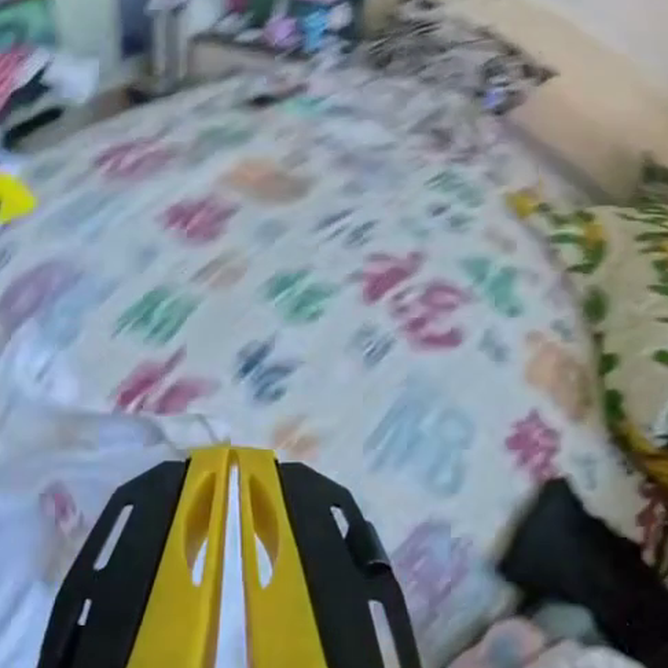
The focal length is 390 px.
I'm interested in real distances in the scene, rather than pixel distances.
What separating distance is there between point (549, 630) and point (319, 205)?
2.262 feet

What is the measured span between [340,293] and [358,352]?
0.100m

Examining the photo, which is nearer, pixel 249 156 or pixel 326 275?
pixel 326 275

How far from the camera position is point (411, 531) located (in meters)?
0.382

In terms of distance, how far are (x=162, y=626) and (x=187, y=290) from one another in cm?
48.4

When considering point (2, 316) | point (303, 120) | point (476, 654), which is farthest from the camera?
point (303, 120)

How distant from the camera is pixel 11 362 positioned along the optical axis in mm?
365

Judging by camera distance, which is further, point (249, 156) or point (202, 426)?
point (249, 156)

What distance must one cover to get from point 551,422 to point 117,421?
1.969 feet

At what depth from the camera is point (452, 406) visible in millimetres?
501

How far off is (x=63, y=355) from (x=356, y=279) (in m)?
0.412

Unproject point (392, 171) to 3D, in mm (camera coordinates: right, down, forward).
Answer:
(139, -361, 860)

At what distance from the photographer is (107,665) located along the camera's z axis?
38 millimetres

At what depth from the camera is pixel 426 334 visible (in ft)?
1.844

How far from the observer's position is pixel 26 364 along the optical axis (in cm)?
36.9

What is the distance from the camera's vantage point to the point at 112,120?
0.794 metres

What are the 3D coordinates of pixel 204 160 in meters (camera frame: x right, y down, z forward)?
(-0.226, -0.349, 0.713)

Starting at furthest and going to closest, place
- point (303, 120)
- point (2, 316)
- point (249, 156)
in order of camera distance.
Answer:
point (303, 120) > point (249, 156) > point (2, 316)

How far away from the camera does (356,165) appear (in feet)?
2.729

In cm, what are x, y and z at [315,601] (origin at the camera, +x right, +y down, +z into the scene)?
(-0.1, 4.9, 6.1)

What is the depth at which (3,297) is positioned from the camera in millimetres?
419

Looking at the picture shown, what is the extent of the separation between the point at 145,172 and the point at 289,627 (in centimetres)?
77.1

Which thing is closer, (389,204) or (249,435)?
(249,435)
